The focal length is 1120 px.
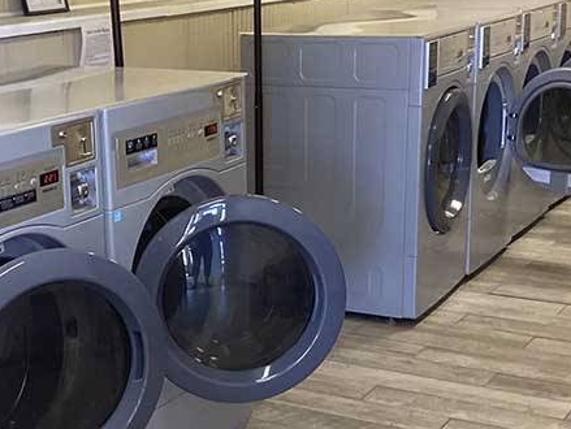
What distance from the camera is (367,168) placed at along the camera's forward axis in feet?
13.7

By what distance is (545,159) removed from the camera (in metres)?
5.27

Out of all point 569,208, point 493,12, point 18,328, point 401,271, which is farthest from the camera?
point 569,208

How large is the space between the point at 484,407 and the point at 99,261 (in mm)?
1682

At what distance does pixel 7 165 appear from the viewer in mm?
2229

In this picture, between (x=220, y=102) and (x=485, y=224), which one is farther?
(x=485, y=224)

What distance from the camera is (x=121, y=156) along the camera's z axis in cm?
257

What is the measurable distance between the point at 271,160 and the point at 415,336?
0.85m

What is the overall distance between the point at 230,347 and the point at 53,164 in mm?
808

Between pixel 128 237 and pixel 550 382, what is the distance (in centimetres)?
175

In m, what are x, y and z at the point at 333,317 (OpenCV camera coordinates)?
(0.12, 0.26, 2.84)

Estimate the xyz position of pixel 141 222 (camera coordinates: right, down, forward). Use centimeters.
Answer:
(-35, 2, 268)

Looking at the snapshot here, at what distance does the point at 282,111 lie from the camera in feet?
13.9

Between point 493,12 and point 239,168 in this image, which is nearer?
point 239,168

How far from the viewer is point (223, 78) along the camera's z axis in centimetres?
298

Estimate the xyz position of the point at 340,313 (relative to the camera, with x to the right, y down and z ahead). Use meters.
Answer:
(0.14, 0.25, 2.85)

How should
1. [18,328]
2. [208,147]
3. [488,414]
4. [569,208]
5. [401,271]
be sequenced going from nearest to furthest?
[18,328] → [208,147] → [488,414] → [401,271] → [569,208]

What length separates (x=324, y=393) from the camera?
368 cm

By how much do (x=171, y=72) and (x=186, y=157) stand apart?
429mm

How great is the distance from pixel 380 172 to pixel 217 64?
86 centimetres

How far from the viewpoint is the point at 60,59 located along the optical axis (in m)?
3.70

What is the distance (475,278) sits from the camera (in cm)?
488
